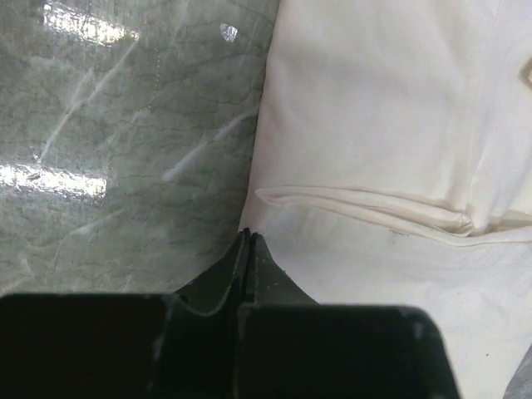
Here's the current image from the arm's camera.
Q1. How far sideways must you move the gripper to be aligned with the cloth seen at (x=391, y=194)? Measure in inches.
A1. 2.9 to the right

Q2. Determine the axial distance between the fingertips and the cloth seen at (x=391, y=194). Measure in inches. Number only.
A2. 1.4

